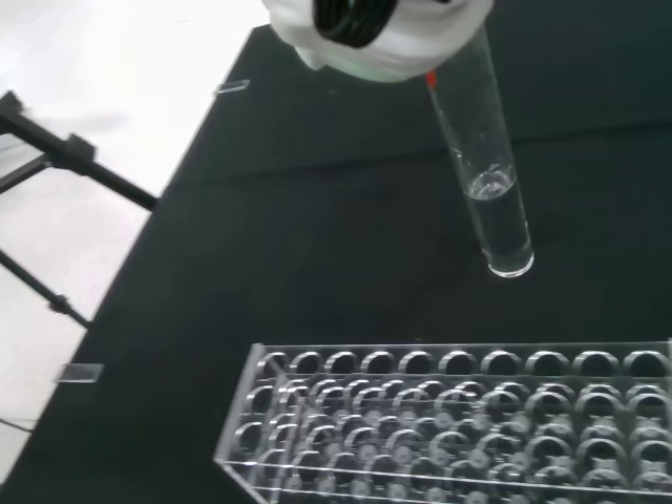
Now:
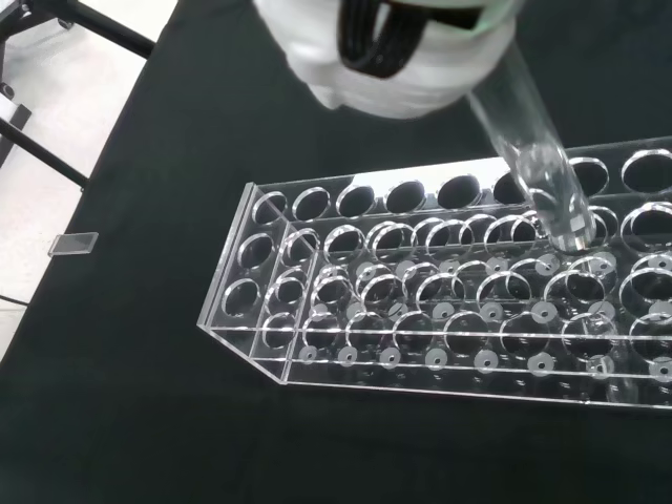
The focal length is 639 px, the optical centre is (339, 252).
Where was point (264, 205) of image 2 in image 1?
[269, 362]
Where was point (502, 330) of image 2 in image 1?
[449, 474]
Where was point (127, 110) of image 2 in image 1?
[133, 255]
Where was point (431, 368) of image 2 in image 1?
[393, 500]
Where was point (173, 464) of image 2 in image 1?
out of view
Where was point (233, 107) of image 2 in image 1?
[230, 264]
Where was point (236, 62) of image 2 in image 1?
[234, 225]
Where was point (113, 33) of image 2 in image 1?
[124, 186]
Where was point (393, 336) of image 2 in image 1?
[366, 475]
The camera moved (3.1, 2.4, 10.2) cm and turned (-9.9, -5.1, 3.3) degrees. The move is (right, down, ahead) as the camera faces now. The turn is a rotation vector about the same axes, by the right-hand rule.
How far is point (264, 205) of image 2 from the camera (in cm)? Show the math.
Match in image 1: (269, 362)
Lens distortion: small
Without the rotation = (269, 362) rotated by (9.9, 5.1, -3.3) degrees = (330, 252)
Disparity in x = 330 − 264 = 66 px
Pixels from centre = 330 − 339 = -9 px
Depth = (focal length × move right − pixels from centre × move ahead) ÷ disparity = (639 × 3.1 − (-9) × 10.2) ÷ 66 = (1980.9 − (-91.8)) ÷ 66 = 2072.7 ÷ 66 = 31.4 cm
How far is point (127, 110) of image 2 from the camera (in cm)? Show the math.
Match in image 1: (133, 255)
Lens distortion: small
Without the rotation = (133, 255) rotated by (9.9, 5.1, -3.3) degrees = (189, 155)
Disparity in x = 189 − 127 = 62 px
Pixels from centre = 189 − 339 = -150 px
Depth = (focal length × move right − pixels from centre × move ahead) ÷ disparity = (639 × 3.1 − (-150) × 10.2) ÷ 62 = (1980.9 − (-1530)) ÷ 62 = 3510.9 ÷ 62 = 56.6 cm
